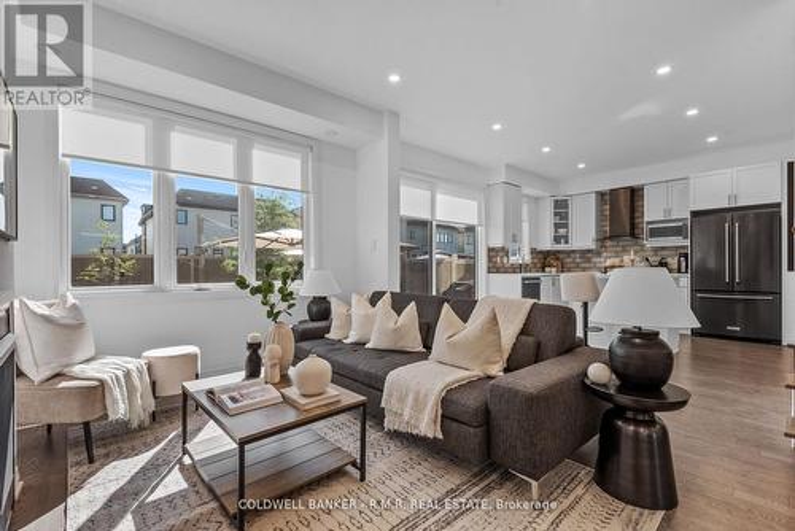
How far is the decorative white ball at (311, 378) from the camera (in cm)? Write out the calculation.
Edge pixels: (289, 374), (332, 374)
True size ≈ 22.8 cm
Apparent size = 332 − 289 = 43 px
Focal length ≈ 370 px
Distance = focal length × true size / apparent size = 370 × 22.8 / 43 = 196.2 cm
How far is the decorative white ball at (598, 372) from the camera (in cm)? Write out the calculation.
Edge pixels: (585, 374), (612, 374)
True size ≈ 14.1 cm
Apparent size = 612 − 585 = 27 px
Distance = focal length × true size / apparent size = 370 × 14.1 / 27 = 193.2 cm
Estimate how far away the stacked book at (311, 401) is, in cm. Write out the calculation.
Edge pixels: (283, 398), (340, 399)
True size ≈ 30.1 cm
Apparent size = √((340 − 283)² + (399 − 398)²) = 57 px
Distance = focal length × true size / apparent size = 370 × 30.1 / 57 = 195.4 cm
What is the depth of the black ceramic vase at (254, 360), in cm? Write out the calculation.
Edge pixels: (253, 342), (253, 378)
True size ≈ 22.7 cm
Apparent size = 378 − 342 = 36 px
Distance = focal length × true size / apparent size = 370 × 22.7 / 36 = 233.3 cm
